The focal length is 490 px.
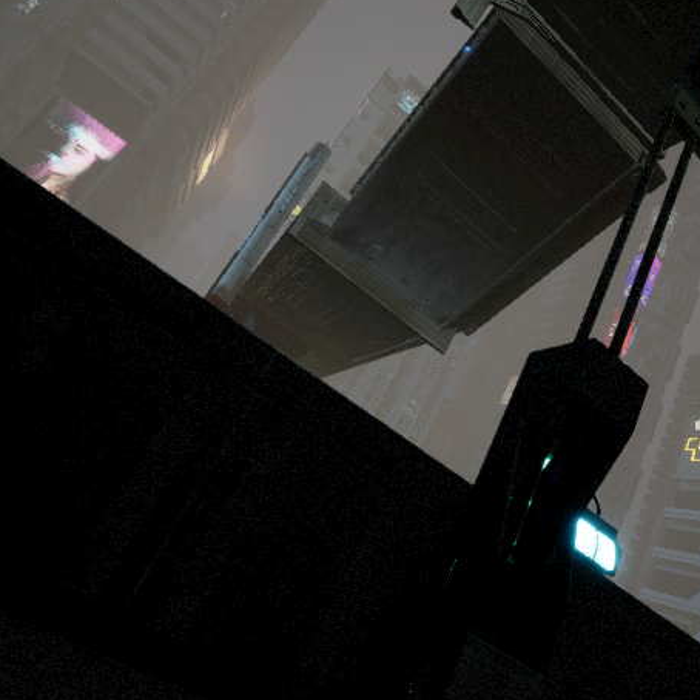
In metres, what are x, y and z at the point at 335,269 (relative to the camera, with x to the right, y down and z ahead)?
(-0.44, -2.15, 13.40)

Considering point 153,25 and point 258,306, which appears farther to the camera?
point 153,25

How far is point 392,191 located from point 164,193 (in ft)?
220

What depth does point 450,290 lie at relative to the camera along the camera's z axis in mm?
13837

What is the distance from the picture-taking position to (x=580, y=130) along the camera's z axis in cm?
1119

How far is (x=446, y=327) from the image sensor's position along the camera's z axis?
14.4m

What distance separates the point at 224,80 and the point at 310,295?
6169cm

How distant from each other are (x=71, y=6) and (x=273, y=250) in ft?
201

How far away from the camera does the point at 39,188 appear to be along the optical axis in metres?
2.83

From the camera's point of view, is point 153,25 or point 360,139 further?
point 360,139

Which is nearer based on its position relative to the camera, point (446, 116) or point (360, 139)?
point (446, 116)

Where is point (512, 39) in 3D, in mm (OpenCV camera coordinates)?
(3154, -6093, 10435)

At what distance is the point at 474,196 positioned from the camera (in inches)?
484

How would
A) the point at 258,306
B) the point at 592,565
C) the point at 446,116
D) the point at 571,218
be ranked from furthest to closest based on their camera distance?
the point at 258,306
the point at 571,218
the point at 446,116
the point at 592,565

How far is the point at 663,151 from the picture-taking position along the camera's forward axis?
458 inches

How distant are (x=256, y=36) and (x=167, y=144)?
2167 cm

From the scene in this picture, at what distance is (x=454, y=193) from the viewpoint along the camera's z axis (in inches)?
485

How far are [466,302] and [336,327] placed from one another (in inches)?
199

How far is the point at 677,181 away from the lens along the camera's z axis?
14.6 feet

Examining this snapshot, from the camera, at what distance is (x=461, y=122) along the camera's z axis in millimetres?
11410

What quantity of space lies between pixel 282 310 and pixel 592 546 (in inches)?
601

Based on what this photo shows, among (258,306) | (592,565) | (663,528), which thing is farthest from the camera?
(663,528)

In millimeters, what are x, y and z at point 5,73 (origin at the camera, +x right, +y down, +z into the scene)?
(-36949, -29479, 52631)
